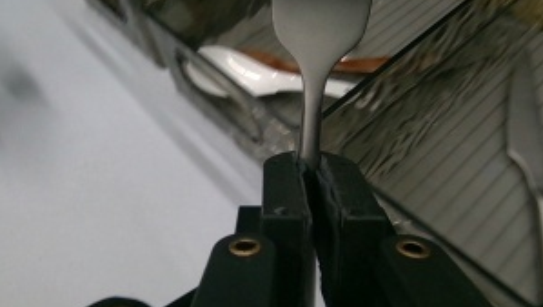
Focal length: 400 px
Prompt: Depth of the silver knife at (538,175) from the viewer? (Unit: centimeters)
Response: approx. 24 centimeters

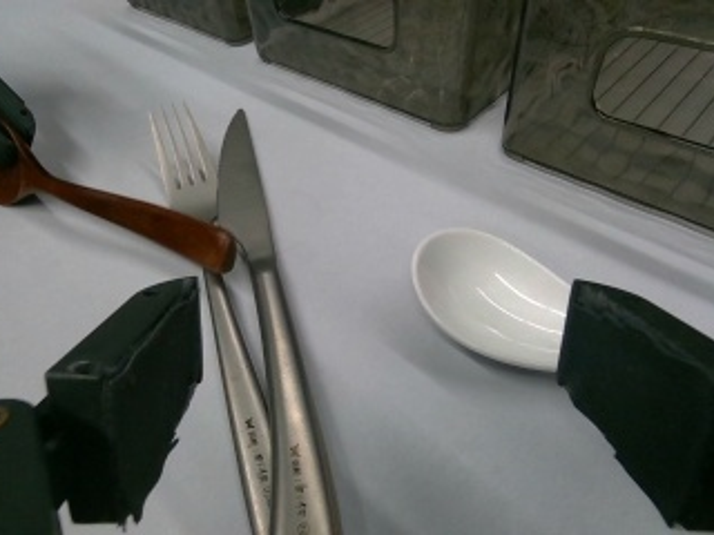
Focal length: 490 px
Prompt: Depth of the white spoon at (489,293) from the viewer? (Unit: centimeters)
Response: approx. 15 centimeters

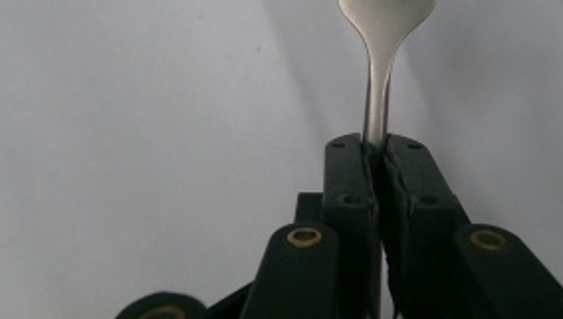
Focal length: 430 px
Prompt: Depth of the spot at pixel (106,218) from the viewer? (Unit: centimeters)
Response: approx. 15 centimeters

